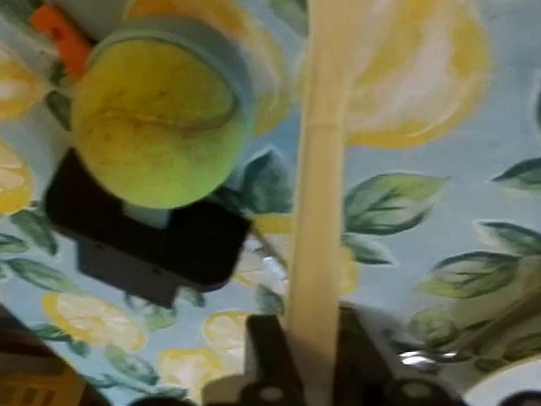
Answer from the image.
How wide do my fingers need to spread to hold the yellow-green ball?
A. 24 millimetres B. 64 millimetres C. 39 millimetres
B
